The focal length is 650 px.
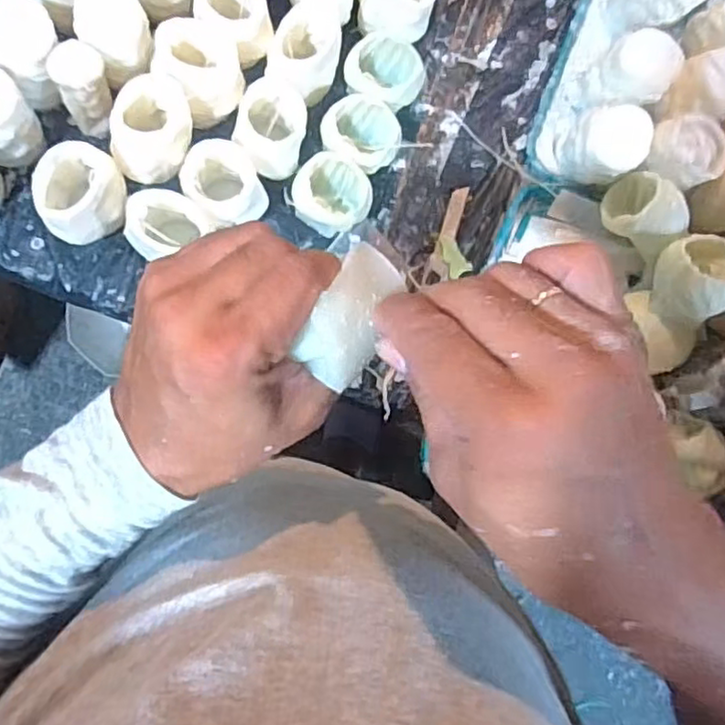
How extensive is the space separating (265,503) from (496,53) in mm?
592

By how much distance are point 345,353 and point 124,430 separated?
9.6 centimetres

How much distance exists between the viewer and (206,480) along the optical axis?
26.5 cm

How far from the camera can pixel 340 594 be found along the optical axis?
272 millimetres

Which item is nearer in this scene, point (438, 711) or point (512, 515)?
point (512, 515)

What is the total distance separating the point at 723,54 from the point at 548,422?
0.616m

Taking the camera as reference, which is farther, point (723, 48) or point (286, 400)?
point (723, 48)

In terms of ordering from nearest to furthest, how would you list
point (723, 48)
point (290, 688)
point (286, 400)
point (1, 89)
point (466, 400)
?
point (466, 400), point (290, 688), point (286, 400), point (1, 89), point (723, 48)

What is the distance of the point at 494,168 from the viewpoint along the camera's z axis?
0.696 m

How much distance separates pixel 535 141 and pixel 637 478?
571 mm

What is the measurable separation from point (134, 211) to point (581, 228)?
46.2 cm

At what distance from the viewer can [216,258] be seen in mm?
249

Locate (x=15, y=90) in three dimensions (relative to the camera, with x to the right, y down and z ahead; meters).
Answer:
(-0.302, -0.237, 0.532)

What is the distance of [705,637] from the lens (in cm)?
23.4

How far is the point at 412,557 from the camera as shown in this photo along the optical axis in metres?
0.303

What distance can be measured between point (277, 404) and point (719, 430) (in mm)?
552

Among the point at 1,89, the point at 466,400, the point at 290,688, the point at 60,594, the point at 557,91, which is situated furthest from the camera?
the point at 557,91

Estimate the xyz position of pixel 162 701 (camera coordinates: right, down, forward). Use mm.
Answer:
(-64, 107, 216)

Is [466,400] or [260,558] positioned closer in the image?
[466,400]

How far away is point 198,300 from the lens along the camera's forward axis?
232 mm

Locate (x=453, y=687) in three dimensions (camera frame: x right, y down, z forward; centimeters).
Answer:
(3.3, 11.8, 25.2)

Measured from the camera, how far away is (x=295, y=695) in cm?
23.0

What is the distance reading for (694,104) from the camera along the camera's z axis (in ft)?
2.092
